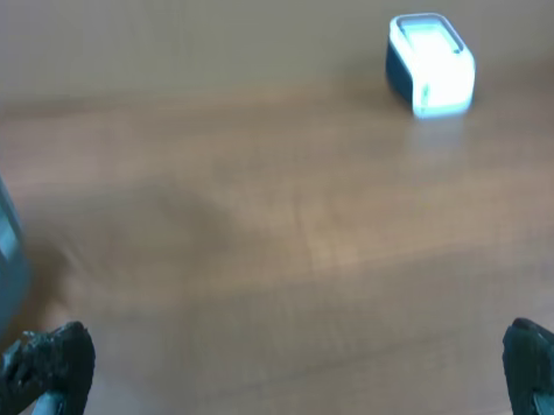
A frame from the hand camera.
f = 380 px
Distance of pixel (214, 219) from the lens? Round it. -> 37 cm.
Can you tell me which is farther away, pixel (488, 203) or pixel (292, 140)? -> Pixel (292, 140).
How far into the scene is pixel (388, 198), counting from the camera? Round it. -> 37 cm.
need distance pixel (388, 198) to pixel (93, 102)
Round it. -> 46 cm.
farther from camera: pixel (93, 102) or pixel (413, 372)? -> Pixel (93, 102).
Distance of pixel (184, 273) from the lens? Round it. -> 32 cm.
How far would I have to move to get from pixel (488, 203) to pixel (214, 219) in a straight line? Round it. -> 27 cm.
